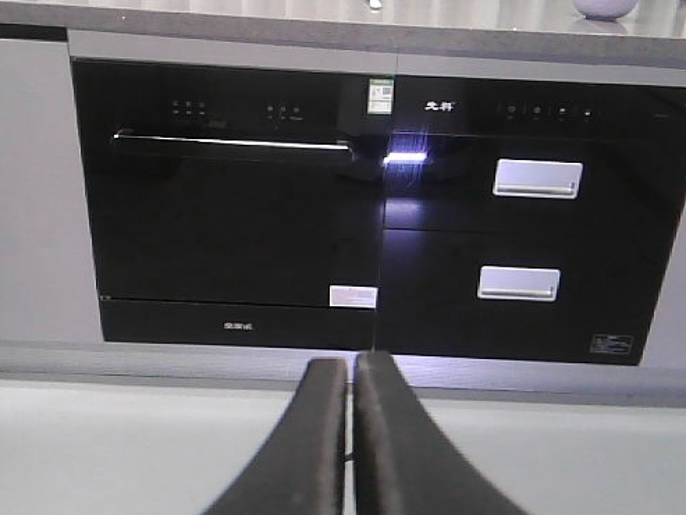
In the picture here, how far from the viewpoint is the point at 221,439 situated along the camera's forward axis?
143.1 centimetres

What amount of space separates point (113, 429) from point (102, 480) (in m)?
0.142

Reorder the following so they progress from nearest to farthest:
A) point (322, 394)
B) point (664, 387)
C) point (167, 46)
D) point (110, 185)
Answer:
1. point (322, 394)
2. point (167, 46)
3. point (110, 185)
4. point (664, 387)

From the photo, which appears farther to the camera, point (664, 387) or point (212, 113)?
point (664, 387)

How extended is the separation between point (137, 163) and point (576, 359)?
102.8 centimetres

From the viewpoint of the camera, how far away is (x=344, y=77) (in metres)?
1.248

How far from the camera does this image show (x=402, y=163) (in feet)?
4.358

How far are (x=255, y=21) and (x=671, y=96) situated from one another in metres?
0.770

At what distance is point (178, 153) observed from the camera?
1.296 meters

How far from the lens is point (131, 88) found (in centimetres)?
125.1

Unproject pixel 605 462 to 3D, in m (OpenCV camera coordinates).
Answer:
(0.534, 0.417, 1.432)

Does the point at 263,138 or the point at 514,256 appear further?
the point at 514,256

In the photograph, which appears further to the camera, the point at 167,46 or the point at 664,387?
the point at 664,387

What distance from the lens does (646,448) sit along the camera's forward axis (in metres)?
1.478

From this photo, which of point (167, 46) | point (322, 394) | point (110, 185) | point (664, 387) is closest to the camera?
point (322, 394)

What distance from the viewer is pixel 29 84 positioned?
48.85 inches

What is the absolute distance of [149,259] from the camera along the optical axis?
1.417 m

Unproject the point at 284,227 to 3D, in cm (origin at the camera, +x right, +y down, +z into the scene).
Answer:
(-11.9, -6.0, 138.7)

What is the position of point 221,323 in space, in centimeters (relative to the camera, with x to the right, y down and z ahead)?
(-26.2, 14.3, 150.0)

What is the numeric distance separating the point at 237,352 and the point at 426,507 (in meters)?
1.505

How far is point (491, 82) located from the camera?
1.255 metres

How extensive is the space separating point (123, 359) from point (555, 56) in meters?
1.100

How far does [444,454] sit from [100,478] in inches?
54.00
